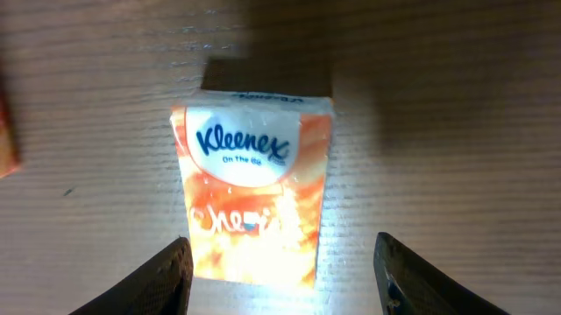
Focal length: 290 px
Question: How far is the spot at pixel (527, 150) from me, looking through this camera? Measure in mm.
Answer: Roughly 112 millimetres.

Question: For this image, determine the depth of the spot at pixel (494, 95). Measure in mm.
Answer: Close to 105 millimetres.

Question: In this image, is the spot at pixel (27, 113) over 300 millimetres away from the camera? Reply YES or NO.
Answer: NO.

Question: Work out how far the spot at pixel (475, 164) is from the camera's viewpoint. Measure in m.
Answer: Close to 0.116 metres.

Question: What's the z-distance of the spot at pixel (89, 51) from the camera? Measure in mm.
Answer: The camera is 108 millimetres from the spot at pixel (89, 51).

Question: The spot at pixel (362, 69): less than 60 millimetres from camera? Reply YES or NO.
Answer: NO.

